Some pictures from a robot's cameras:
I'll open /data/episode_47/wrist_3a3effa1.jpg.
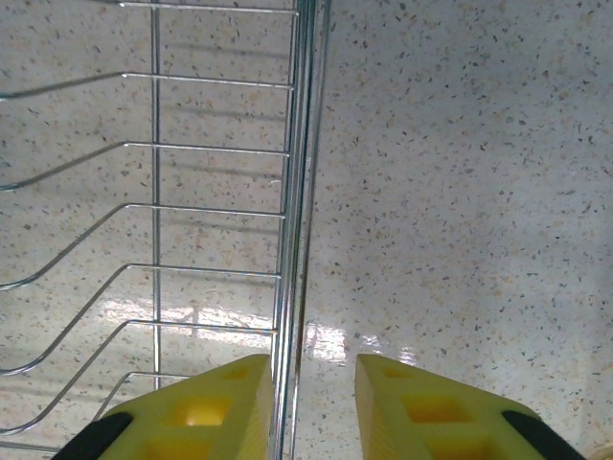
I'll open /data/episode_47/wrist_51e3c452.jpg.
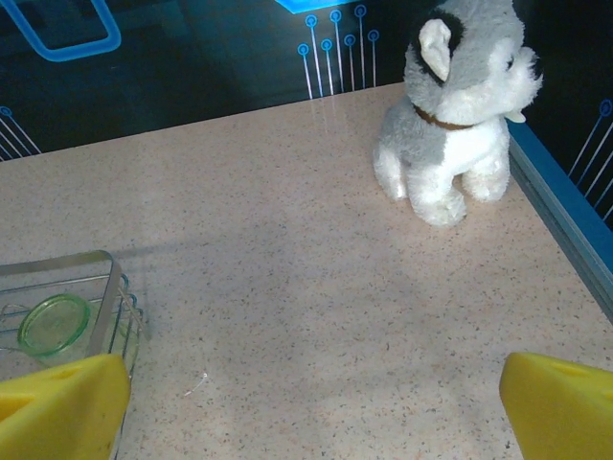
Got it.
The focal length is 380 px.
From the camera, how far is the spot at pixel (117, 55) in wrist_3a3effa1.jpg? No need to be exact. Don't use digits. Eight inches.
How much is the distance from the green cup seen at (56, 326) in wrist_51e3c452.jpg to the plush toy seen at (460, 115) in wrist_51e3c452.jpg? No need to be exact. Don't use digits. Fifteen inches.
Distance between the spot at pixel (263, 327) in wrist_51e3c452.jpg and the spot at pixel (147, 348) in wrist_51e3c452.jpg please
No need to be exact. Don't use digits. Five inches.
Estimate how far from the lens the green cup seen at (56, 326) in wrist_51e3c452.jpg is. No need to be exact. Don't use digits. Twelve inches.
